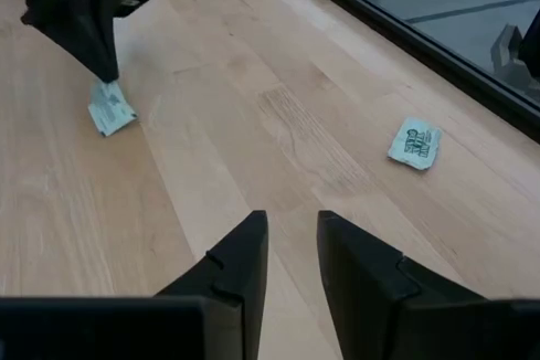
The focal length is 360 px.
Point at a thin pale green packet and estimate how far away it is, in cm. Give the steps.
Position in the image: (414, 145)
Edges: (397, 135), (436, 152)
Apparent span = √((436 - 397)² + (152 - 135)²) = 43 px
True span ≈ 3.3 cm
Depth = focal length · true span / apparent span = 360 · 3.3 / 43 = 27.6 cm
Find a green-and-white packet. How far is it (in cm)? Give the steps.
Position in the image: (113, 113)
Edges: (91, 115), (122, 96)
Apparent span = √((122 - 91)² + (115 - 96)²) = 36 px
True span ≈ 3.1 cm
Depth = focal length · true span / apparent span = 360 · 3.1 / 36 = 31.0 cm
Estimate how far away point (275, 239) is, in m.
0.23
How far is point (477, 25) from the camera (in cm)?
232.4
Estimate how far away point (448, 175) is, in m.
0.27
